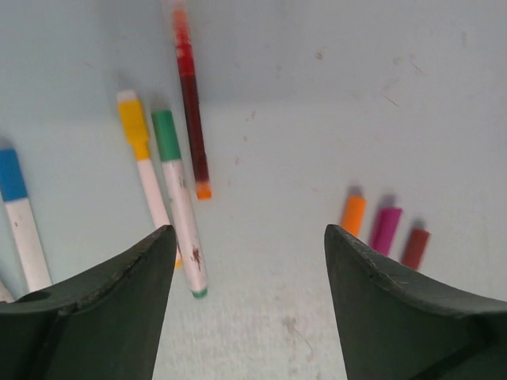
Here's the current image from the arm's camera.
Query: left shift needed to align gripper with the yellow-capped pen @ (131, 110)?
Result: Yes
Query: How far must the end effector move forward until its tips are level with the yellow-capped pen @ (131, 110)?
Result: Around 7.9 cm forward.
